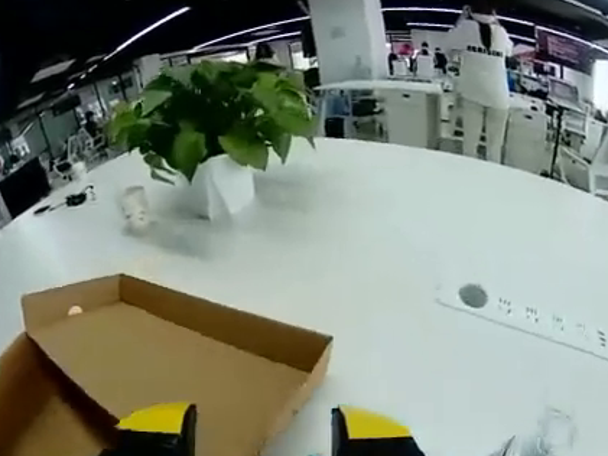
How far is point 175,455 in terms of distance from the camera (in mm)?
61

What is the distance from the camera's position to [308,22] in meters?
4.783

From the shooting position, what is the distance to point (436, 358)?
0.867ft

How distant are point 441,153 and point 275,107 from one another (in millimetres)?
560

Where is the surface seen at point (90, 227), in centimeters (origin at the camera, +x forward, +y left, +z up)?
(63.6, 53.5, 1.7)

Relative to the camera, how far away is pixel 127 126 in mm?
444

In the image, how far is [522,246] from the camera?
40.7 centimetres

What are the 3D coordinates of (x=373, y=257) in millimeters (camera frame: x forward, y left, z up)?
(418, -97, -40)

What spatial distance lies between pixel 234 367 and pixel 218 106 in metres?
0.386

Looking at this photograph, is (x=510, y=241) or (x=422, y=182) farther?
(x=422, y=182)

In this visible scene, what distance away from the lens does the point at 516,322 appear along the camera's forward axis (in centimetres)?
28.5

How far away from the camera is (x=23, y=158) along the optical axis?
3.685 m

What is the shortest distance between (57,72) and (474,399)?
641.0 centimetres

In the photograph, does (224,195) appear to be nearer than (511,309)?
No

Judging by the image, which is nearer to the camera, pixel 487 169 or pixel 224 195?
pixel 224 195

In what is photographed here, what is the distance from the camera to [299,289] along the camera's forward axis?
37.4 centimetres

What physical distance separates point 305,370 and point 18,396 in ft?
1.081

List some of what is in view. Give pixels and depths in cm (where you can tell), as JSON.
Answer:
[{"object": "socket strip", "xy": [529, 313]}, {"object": "box", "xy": [146, 357], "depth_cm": 23.4}]
